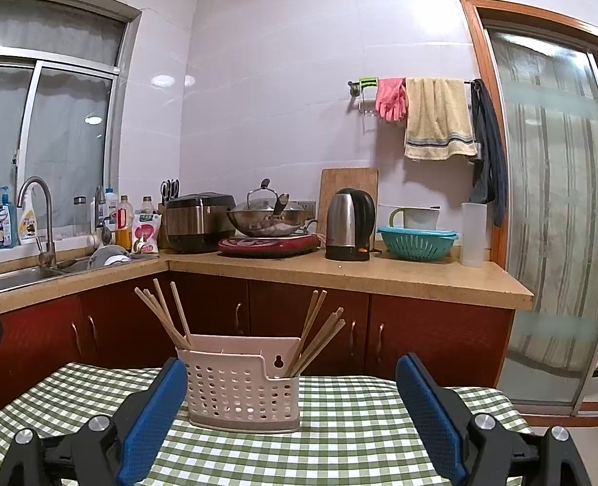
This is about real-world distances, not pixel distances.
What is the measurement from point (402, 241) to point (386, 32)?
41.16 inches

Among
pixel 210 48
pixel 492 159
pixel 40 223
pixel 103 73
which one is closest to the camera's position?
pixel 492 159

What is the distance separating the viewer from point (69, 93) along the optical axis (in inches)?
46.29

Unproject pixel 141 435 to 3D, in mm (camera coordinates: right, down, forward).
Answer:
(-46, 54, 64)

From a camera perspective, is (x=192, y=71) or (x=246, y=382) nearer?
(x=246, y=382)

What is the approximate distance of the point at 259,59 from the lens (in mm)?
1447

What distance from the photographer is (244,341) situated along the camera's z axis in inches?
17.64

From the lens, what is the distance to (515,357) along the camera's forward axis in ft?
3.852

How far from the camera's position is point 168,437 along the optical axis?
0.366 metres

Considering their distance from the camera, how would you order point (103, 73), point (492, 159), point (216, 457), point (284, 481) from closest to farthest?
point (284, 481) < point (216, 457) < point (492, 159) < point (103, 73)

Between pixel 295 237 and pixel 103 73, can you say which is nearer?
pixel 295 237

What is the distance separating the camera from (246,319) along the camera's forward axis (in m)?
0.887

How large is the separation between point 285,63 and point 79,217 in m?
1.321

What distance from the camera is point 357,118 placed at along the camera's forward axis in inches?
49.41

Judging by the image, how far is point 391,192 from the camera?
1220 mm

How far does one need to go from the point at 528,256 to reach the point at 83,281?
5.919 feet

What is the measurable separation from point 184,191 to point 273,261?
1.087 meters

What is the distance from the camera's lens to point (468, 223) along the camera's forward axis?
89.0cm

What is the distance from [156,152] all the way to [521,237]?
2.018 metres

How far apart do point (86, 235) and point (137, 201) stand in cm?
32.6

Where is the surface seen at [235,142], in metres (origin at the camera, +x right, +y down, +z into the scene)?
(-0.337, -0.553, 1.546)

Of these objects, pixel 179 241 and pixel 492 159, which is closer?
pixel 492 159

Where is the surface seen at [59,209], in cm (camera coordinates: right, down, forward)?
(-124.9, -22.4, 119.9)
